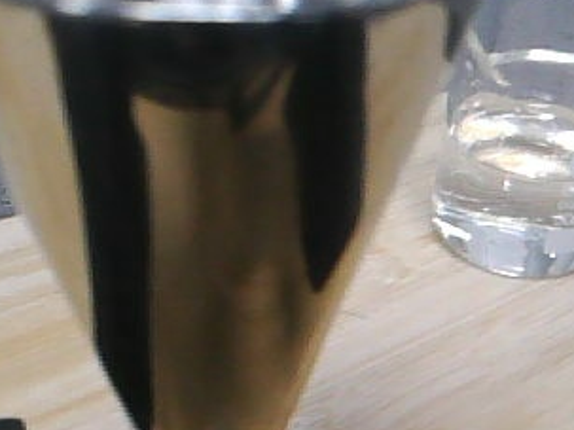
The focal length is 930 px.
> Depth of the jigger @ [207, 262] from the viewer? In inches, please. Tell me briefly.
Somewhere near 2.8 inches.
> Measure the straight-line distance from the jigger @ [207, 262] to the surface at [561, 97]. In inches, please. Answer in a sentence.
That's roughly 6.0 inches.
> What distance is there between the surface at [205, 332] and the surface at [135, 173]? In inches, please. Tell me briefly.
Somewhere around 0.8 inches.
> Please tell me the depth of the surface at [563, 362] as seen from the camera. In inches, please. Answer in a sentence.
It's roughly 8.1 inches from the lens.
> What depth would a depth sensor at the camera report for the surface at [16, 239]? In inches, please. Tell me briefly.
Roughly 9.3 inches from the viewpoint.
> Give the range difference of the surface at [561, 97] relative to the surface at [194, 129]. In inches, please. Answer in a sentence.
The surface at [561, 97] is farther by 5.6 inches.
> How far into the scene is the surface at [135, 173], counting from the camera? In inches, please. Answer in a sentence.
I'd estimate 2.5 inches.
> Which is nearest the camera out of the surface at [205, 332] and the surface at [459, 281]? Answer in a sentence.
The surface at [205, 332] is in front.
